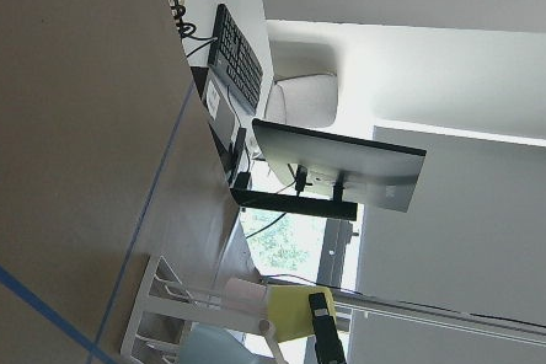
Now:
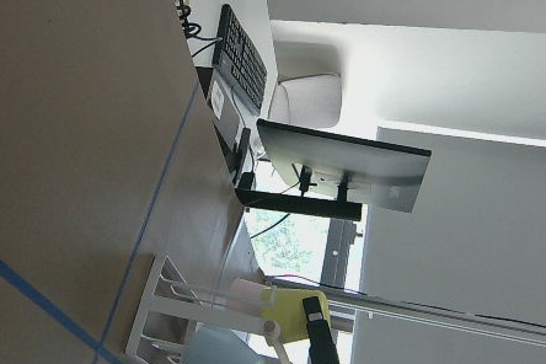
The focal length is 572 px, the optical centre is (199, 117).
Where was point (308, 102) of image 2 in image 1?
[304, 102]
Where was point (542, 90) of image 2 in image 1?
[538, 89]
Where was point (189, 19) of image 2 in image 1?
[184, 18]
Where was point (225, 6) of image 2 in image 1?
[220, 6]
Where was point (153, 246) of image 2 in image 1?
[148, 246]
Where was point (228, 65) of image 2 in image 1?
[223, 65]
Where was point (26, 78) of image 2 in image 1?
[19, 78]
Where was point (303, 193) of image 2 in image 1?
[298, 193]
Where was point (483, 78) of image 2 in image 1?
[479, 77]
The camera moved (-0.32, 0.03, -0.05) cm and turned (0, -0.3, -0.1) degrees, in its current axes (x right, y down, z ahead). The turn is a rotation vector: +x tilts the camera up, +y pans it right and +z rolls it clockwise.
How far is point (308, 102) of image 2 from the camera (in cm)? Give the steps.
Match in image 1: (304, 102)
Lens distortion: small
Corrected for the turn = (304, 102) rotated by (0, 0.3, 0.1) degrees = (307, 102)
Shift in x = 307 - 308 = -1 px, too small to triangulate
Depth ≈ 265.5 cm
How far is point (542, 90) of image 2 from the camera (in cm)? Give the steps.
Match in image 1: (538, 89)
Lens distortion: small
Corrected for the turn = (538, 89) rotated by (0, 0.3, 0.1) degrees = (542, 90)
Shift in x = 542 - 542 = 0 px, too small to triangulate
Depth ≈ 236.4 cm
